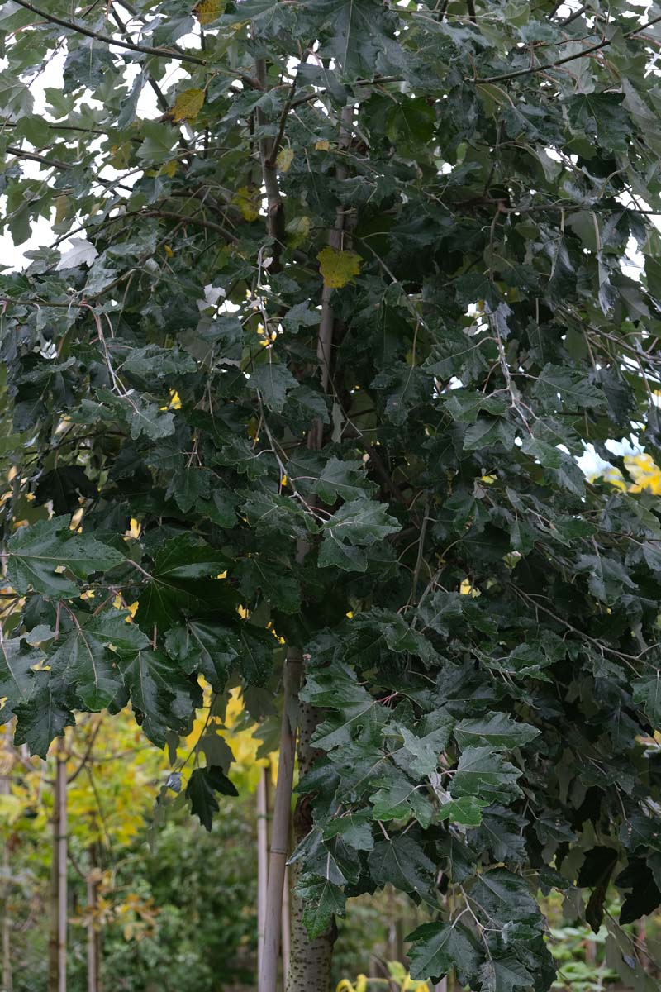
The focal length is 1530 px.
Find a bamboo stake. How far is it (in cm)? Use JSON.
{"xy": [261, 863], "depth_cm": 383.7}
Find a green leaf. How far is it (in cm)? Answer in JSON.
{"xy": [54, 557], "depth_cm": 143.9}
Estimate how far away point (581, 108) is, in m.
1.629
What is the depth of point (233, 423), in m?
1.713
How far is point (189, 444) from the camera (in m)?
1.713
